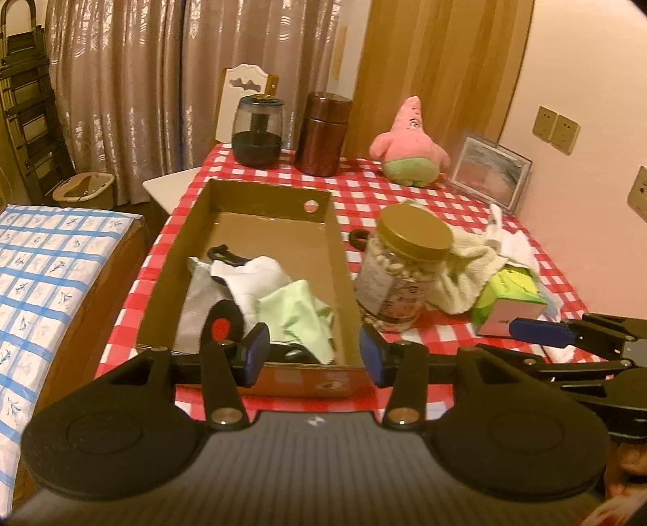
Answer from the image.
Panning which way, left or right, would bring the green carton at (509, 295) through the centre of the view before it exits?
right
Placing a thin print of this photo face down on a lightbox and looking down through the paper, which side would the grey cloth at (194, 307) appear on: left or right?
right
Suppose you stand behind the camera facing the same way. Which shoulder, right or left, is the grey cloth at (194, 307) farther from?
right
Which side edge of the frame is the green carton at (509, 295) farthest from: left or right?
left
